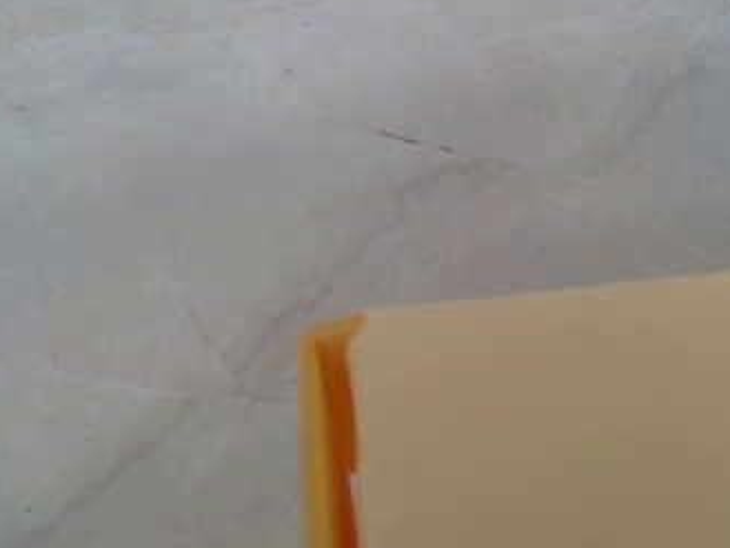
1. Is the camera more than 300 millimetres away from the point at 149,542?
nope
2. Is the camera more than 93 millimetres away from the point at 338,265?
yep
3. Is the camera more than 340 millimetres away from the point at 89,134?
nope
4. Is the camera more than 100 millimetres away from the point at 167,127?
yep
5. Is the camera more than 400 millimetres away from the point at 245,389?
nope
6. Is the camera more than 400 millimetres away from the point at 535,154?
nope
